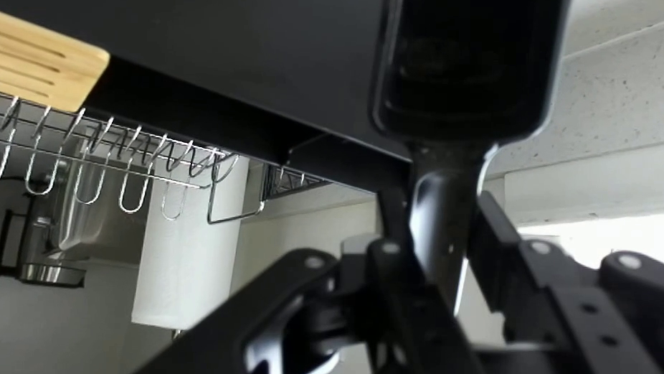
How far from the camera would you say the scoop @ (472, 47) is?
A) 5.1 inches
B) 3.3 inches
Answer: A)
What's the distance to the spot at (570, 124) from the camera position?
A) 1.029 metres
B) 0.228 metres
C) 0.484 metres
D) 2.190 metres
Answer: C)
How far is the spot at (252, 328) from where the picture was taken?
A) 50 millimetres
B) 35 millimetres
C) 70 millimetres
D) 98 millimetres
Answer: D)
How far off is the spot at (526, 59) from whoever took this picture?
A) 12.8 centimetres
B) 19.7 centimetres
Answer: A)
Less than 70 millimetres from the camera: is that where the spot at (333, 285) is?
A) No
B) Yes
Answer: A)
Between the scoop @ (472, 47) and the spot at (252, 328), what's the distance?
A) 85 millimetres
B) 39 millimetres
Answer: A)
